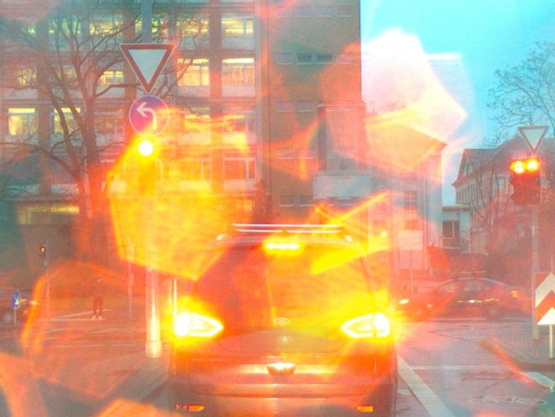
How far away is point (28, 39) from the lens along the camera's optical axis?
15273 millimetres

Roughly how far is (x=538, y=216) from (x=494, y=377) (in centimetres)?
241

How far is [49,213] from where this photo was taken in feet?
50.2

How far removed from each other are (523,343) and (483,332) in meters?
0.63

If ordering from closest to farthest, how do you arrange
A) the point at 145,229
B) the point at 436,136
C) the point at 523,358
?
the point at 523,358 → the point at 436,136 → the point at 145,229

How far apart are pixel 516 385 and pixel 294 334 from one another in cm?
838

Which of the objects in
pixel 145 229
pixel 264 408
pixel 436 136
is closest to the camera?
pixel 264 408

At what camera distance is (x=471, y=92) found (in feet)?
60.4

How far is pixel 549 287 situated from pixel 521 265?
1.70ft

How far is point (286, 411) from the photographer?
7408 millimetres

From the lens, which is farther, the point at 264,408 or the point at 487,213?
the point at 487,213

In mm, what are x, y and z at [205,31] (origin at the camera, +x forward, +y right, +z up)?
(15624, -1082, 2545)

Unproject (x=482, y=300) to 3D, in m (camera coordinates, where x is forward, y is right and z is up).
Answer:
(15.23, 3.12, -1.33)

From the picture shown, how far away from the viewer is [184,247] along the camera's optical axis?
51.3 ft

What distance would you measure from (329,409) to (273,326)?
715 millimetres

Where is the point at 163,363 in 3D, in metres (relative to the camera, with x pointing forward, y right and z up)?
(7.56, -0.85, -1.10)

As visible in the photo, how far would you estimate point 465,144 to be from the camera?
18438 millimetres

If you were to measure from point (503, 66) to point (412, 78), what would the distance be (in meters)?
1.67

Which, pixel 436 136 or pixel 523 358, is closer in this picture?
pixel 523 358

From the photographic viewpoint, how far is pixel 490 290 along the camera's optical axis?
1520 centimetres

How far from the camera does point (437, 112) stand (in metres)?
18.5

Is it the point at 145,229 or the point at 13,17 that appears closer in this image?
the point at 13,17

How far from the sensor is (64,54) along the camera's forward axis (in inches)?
605
